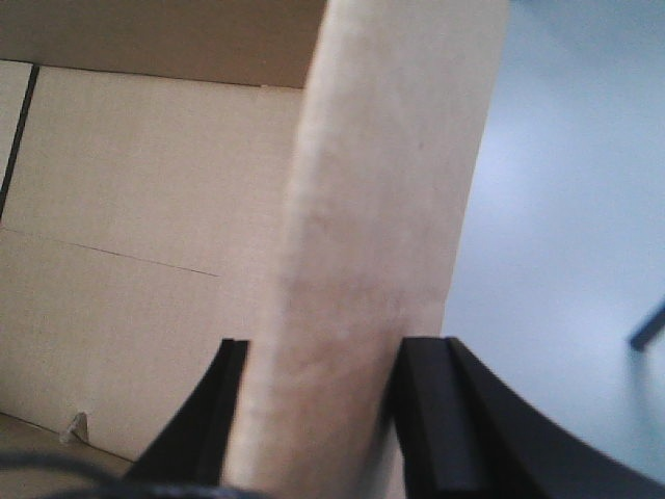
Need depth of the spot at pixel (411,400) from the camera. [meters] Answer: 0.095
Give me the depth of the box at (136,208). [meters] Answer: 0.370
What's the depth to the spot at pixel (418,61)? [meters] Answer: 0.110
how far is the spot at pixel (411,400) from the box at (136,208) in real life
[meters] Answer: 0.320
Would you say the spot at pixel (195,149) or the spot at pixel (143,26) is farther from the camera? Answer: spot at pixel (195,149)
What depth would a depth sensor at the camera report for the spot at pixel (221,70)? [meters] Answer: 0.329
